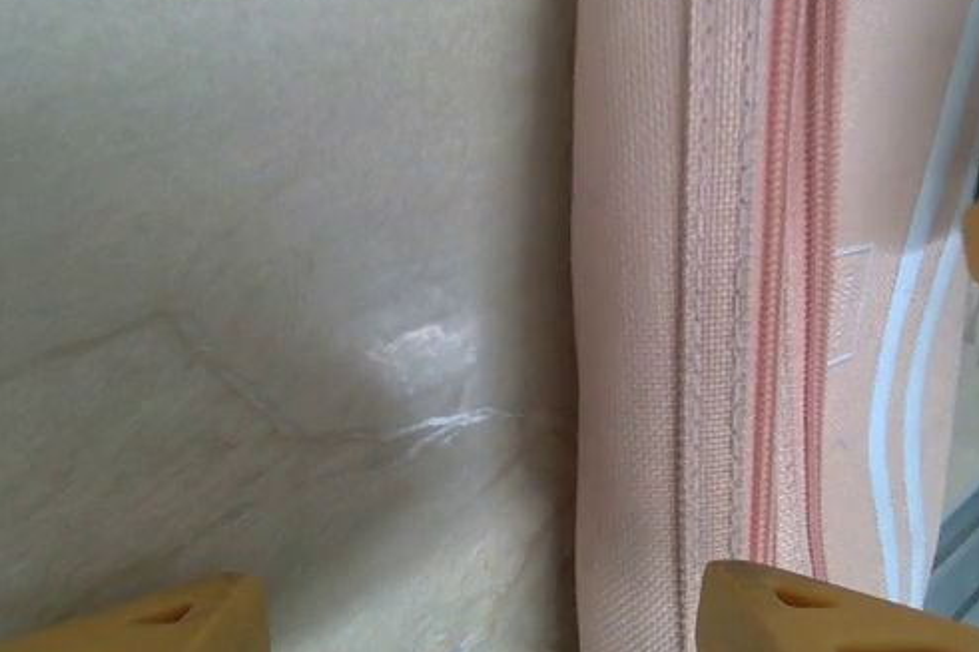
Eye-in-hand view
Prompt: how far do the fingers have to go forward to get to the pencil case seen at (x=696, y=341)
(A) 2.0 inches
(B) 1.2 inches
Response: (B)

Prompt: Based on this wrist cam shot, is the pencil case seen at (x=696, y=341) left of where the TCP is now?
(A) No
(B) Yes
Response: (A)

